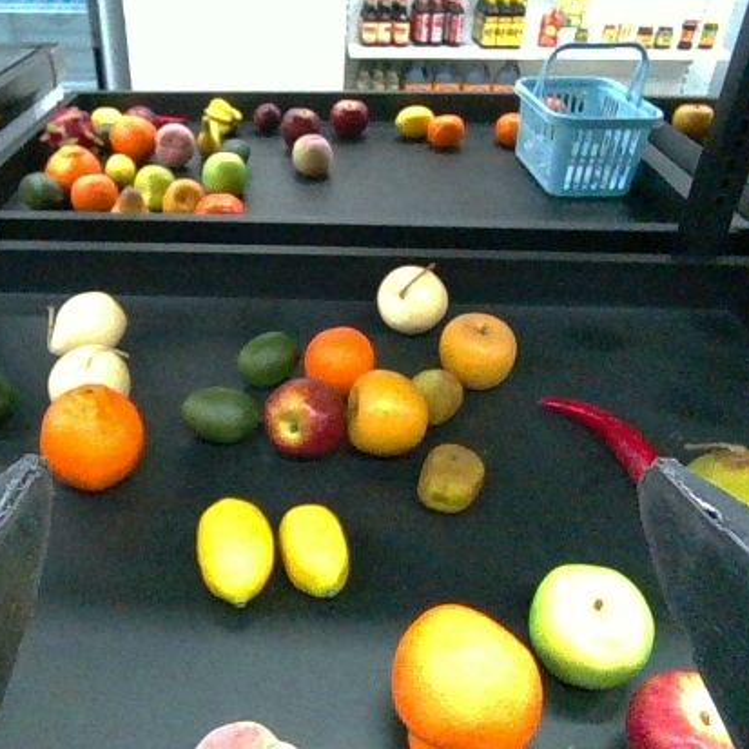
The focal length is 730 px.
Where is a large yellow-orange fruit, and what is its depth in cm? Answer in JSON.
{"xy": [466, 677], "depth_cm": 44.2}
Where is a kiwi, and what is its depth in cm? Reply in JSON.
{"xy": [448, 474], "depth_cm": 65.2}
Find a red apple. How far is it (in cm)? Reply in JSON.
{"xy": [303, 416], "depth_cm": 69.7}
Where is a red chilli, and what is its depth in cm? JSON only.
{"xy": [603, 428], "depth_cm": 73.9}
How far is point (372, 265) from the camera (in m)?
0.97
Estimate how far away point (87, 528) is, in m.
0.65
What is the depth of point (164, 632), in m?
0.56
